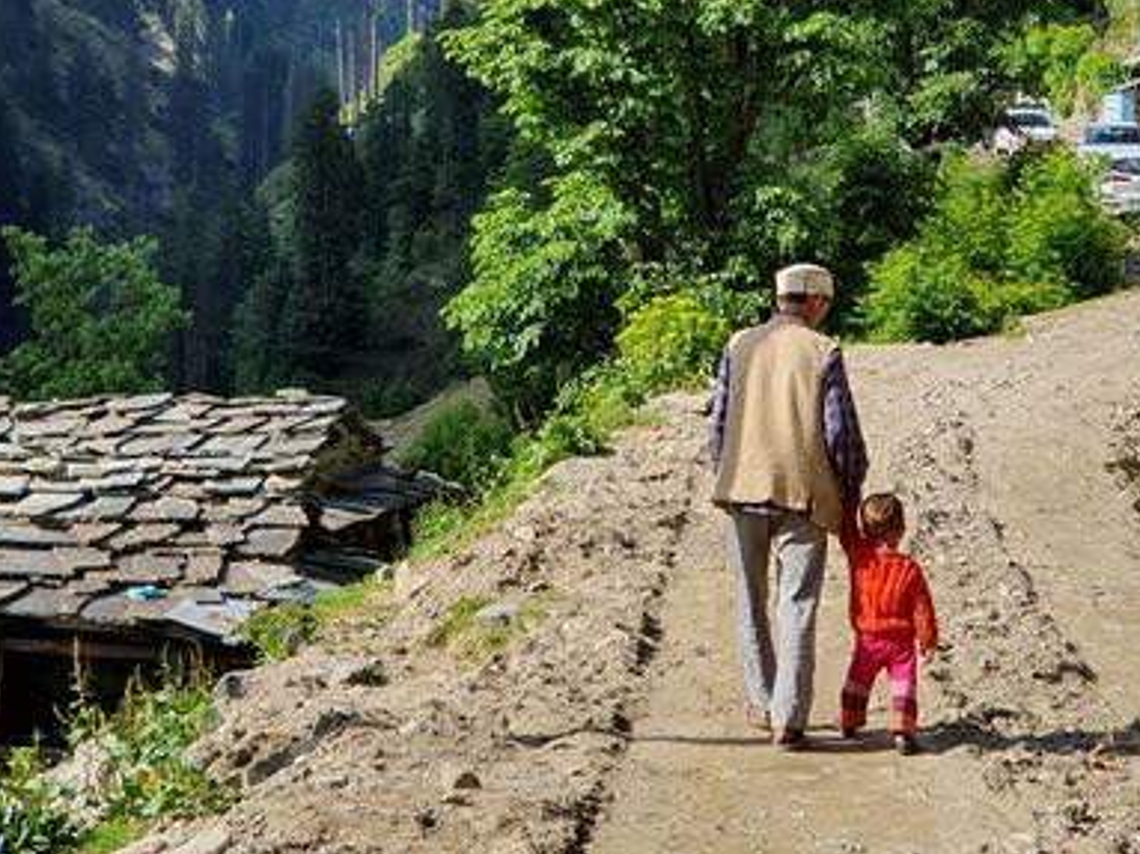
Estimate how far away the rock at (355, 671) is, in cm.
925.0
